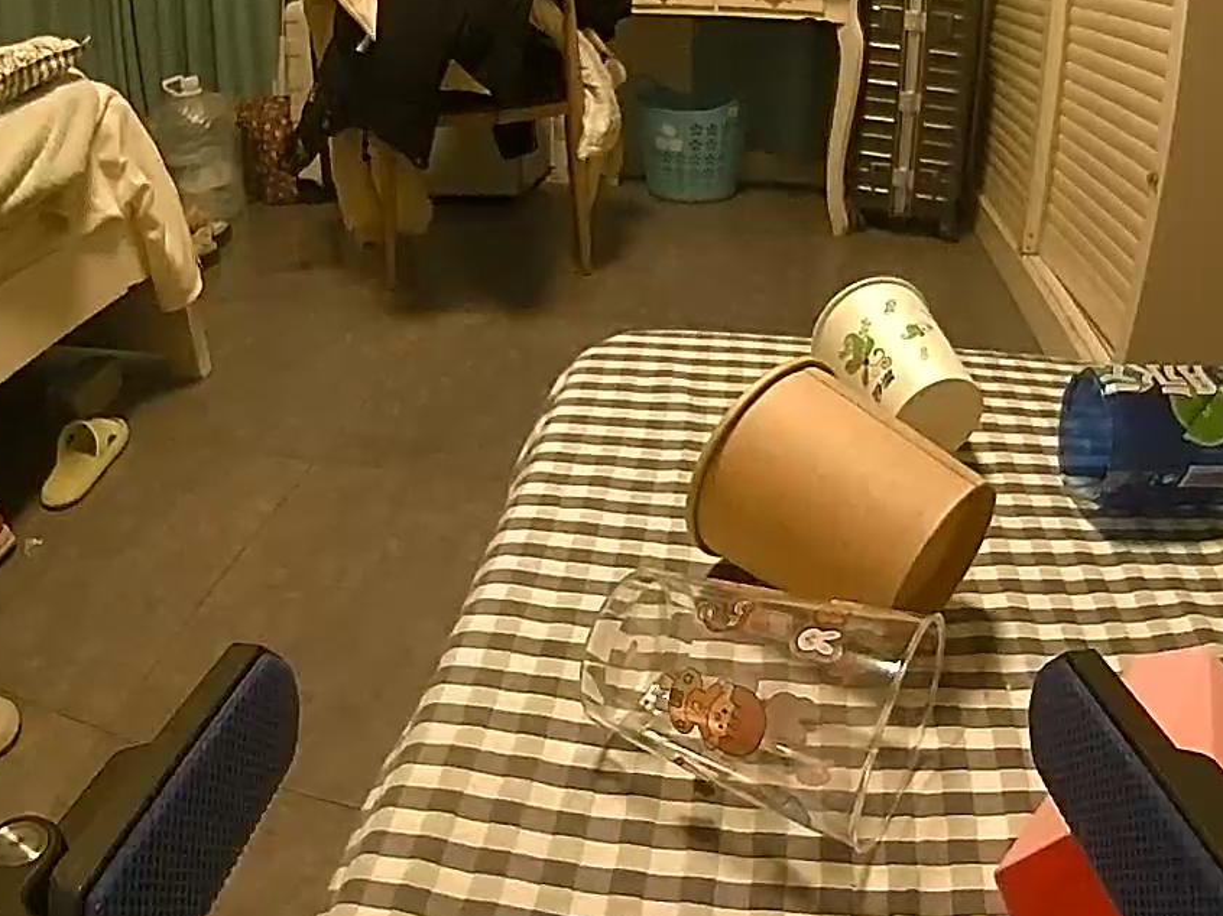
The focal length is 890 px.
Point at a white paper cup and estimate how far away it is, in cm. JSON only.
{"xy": [876, 334], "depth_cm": 44.4}
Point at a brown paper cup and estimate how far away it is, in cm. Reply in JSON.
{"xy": [811, 491], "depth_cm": 30.6}
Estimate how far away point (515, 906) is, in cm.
22.5
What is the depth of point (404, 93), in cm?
157.7
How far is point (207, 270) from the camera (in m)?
2.156
